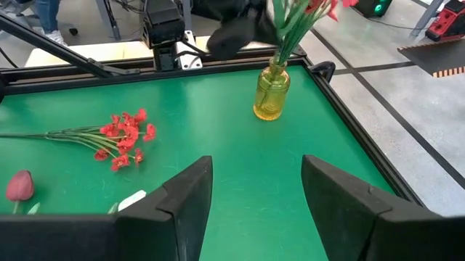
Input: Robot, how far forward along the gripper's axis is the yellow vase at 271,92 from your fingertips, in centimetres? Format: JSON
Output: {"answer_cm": 36.9}
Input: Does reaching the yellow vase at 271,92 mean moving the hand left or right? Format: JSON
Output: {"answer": "right"}
